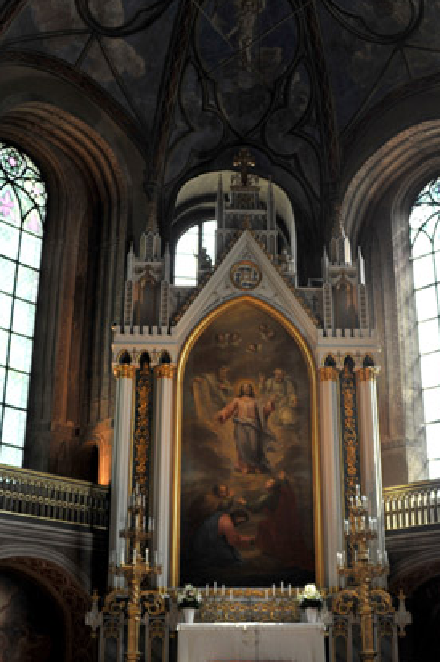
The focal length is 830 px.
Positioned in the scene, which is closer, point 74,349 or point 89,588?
point 89,588

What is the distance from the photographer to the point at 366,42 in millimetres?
18705

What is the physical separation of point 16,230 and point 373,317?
8.19 meters

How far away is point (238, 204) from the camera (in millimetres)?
17802

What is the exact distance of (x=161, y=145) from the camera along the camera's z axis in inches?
752

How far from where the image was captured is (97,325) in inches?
734

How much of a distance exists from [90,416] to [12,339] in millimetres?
2308

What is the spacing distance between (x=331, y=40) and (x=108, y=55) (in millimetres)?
4981

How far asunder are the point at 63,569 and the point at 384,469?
6847 mm

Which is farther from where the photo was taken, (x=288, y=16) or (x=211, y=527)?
(x=288, y=16)

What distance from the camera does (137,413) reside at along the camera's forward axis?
51.8ft

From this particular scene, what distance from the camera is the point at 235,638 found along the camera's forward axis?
525 inches

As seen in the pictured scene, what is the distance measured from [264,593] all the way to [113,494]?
3.25 metres

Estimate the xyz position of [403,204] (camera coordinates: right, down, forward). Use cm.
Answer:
(433, -296, 1953)

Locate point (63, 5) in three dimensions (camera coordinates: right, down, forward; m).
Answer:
(-3.21, -6.66, 17.45)

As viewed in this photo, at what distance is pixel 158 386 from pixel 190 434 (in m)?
1.13

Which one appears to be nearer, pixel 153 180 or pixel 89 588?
pixel 89 588

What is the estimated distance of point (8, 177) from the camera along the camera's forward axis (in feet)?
60.9

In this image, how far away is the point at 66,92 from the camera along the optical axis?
18.3 meters

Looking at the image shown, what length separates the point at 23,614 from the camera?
15042 mm

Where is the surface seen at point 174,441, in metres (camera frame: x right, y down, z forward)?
(-0.86, 2.08, 15.56)
